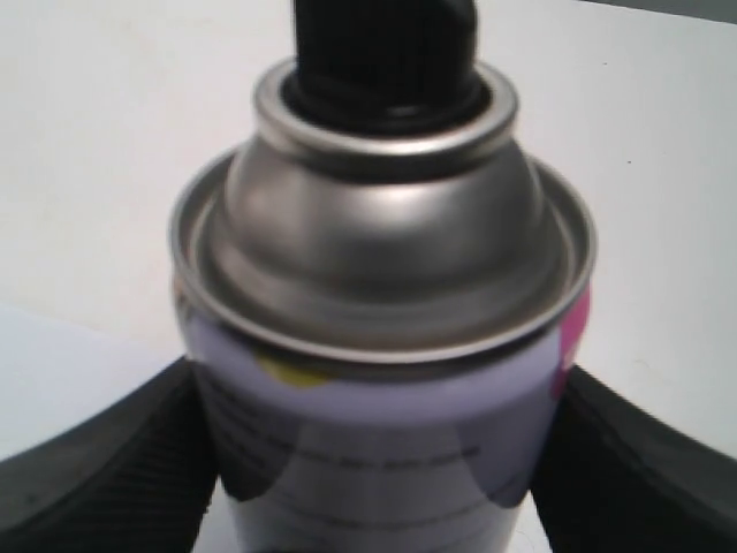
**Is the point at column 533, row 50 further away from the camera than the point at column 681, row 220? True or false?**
True.

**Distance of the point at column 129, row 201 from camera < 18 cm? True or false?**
False.

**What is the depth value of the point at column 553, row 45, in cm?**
About 34 cm.

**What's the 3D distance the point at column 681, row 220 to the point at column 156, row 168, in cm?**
About 28 cm.

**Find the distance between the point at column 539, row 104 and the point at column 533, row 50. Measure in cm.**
About 4 cm.

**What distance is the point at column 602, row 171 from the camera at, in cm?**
About 30 cm.

